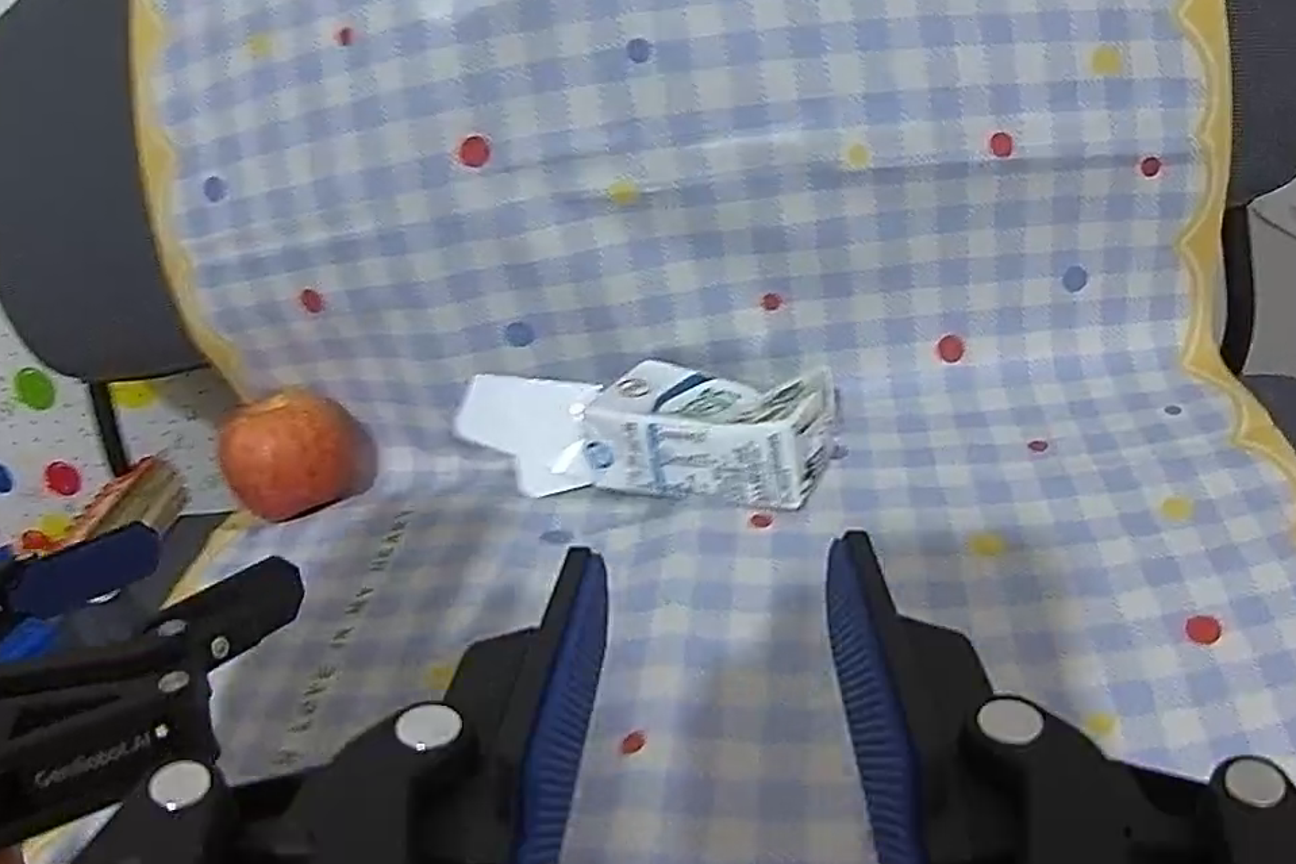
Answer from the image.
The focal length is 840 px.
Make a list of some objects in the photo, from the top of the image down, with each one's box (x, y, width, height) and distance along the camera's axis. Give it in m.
white paper piece: [454, 375, 149, 124], 0.402 m
red apple: [219, 389, 158, 133], 0.403 m

